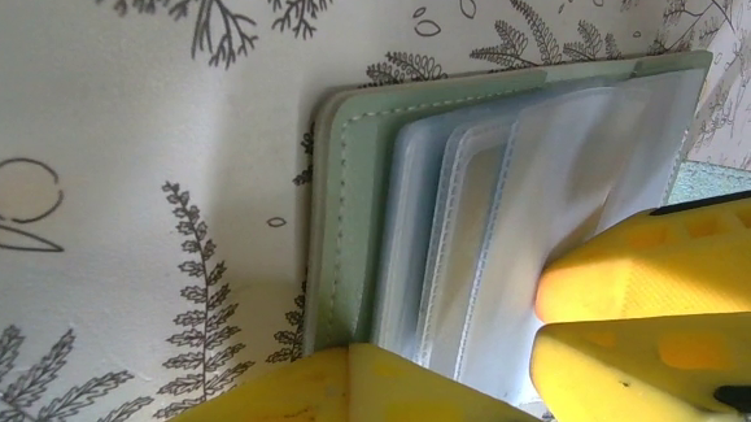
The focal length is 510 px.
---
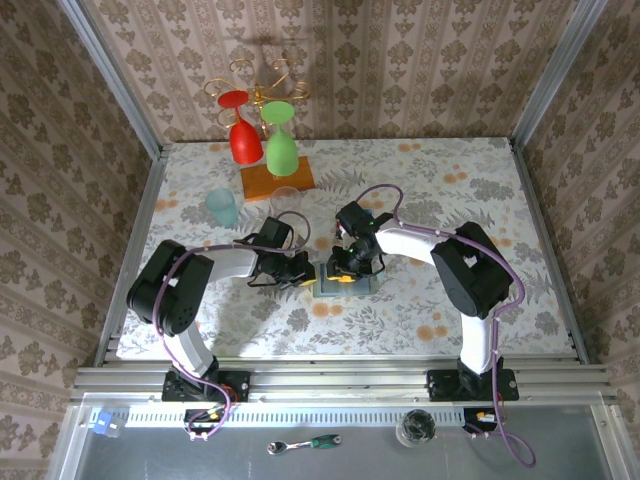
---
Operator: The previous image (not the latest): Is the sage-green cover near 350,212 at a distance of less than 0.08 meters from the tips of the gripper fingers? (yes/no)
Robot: yes
